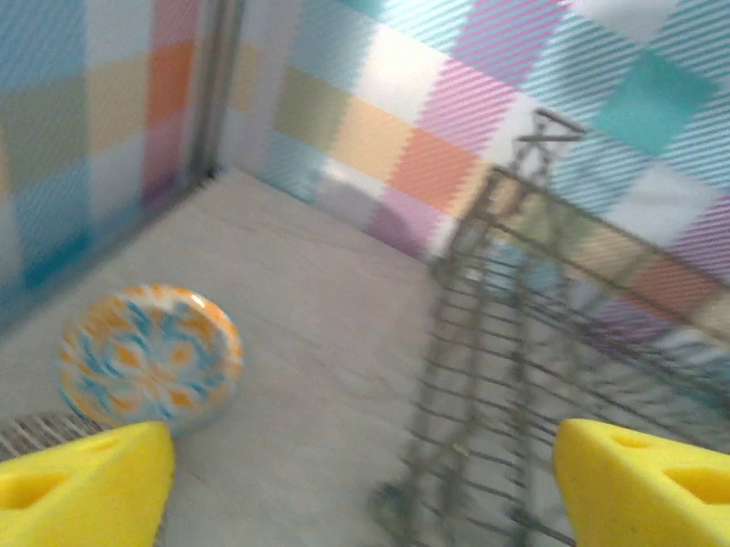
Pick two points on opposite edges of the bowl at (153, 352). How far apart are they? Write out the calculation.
Real size ≈ 12.0 cm
Opposite edges: (59, 344), (241, 369)
Size in pixels = √((241 − 59)² + (369 − 344)²) = 184 px
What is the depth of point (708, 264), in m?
0.548
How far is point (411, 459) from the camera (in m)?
0.404
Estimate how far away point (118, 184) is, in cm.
48.9
